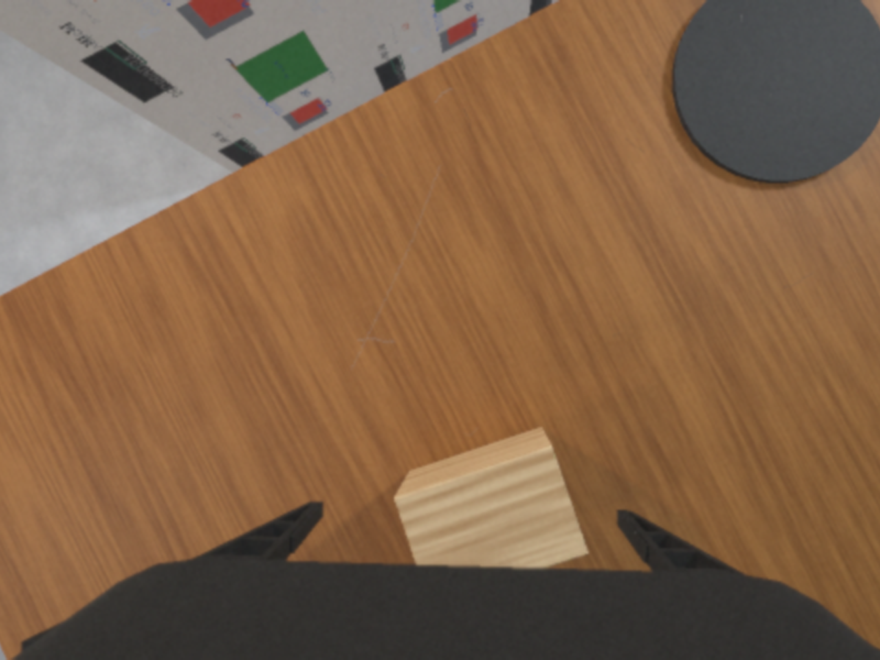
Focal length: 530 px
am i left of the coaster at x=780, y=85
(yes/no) yes
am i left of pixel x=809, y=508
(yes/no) yes
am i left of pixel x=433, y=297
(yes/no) no
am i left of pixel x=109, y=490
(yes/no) no
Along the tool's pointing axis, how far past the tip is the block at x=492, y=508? 1.2 in along the approach axis.
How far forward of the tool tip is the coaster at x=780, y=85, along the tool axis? 2.5 in in the pointing direction.
